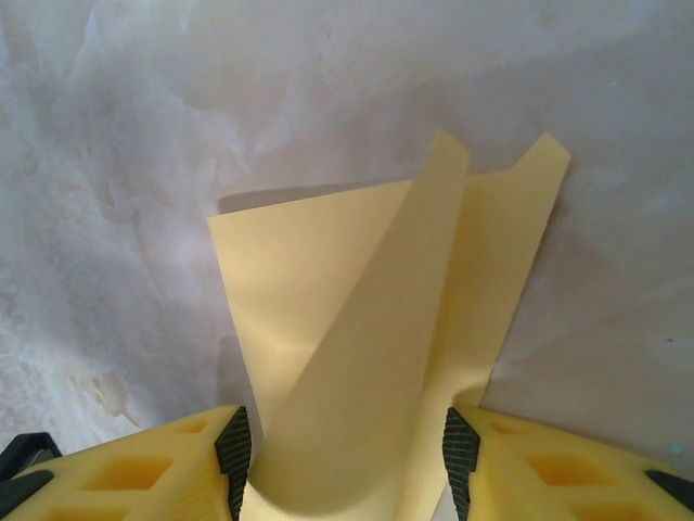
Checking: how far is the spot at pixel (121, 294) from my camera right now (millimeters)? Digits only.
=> 176
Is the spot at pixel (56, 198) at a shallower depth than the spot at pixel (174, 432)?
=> no
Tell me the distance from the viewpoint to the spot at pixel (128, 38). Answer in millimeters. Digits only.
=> 127
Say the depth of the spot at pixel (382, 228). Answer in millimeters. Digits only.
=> 89
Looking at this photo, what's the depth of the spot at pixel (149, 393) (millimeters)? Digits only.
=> 187
